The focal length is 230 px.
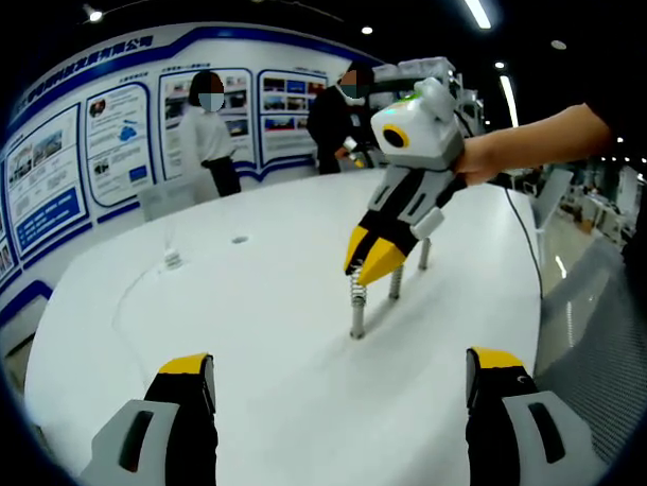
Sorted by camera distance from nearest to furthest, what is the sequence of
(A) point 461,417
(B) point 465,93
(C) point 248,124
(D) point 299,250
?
(A) point 461,417
(D) point 299,250
(C) point 248,124
(B) point 465,93

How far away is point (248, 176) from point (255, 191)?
51.86 inches

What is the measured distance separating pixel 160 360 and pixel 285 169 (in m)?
2.469

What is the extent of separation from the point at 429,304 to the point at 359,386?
0.534 feet

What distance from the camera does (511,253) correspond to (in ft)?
1.282

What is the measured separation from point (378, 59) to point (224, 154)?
10.471 ft

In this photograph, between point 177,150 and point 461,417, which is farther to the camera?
point 177,150

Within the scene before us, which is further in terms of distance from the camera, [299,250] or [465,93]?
[465,93]

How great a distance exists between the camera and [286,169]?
2.462 m

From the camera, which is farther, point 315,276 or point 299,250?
point 299,250

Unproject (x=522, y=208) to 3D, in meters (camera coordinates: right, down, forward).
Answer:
(0.914, -0.171, 0.729)

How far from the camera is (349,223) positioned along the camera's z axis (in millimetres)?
580

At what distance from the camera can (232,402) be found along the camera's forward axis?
0.169 meters

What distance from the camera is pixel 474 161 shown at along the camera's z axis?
0.181m

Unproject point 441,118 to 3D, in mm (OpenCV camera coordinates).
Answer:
(100, -109, 153)

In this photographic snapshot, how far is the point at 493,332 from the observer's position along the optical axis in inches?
8.48

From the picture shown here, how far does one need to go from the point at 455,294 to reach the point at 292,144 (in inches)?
97.41

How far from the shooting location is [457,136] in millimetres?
166

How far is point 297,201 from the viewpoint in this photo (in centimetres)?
80.8

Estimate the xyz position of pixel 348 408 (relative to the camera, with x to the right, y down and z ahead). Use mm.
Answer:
(21, 152, 166)

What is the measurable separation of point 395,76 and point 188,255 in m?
2.783

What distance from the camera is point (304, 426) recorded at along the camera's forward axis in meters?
0.150

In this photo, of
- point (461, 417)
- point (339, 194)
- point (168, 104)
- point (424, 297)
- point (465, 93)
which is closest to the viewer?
point (461, 417)
